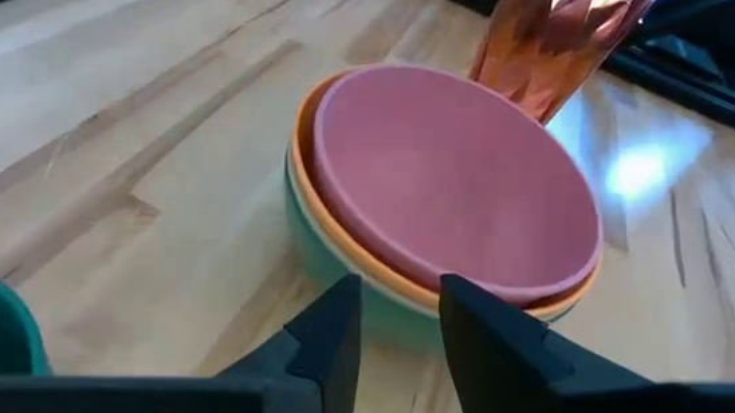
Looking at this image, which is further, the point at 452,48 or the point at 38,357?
the point at 452,48

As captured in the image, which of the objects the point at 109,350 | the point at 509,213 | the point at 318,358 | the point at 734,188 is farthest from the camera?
the point at 734,188

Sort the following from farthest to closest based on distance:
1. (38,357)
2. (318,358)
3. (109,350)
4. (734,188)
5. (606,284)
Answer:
(734,188) > (606,284) > (109,350) > (38,357) > (318,358)

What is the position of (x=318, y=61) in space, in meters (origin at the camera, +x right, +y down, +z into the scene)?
(-0.051, -0.150, 0.455)

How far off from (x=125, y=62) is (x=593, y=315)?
1.379 feet

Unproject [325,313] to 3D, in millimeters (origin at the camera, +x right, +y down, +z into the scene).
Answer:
(-8, 21, 83)

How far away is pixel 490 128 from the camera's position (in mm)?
265

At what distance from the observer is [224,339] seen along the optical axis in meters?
0.217

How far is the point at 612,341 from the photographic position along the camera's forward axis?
0.293 metres

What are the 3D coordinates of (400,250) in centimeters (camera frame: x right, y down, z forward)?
(1.3, 1.7, 16.9)

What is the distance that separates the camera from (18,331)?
101 mm

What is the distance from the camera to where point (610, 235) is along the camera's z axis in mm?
368

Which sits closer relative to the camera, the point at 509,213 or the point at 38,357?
the point at 38,357

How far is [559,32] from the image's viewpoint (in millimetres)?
286

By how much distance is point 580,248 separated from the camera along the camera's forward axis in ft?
0.685

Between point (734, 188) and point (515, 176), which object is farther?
point (734, 188)

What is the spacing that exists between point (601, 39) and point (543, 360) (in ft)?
0.926

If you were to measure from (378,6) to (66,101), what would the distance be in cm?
41.7

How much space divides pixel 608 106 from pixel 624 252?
0.836ft

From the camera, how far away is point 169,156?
0.987 ft

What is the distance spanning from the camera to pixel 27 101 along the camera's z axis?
0.973 ft

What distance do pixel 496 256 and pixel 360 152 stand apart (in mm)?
95

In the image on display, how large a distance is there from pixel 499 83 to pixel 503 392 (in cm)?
29.2
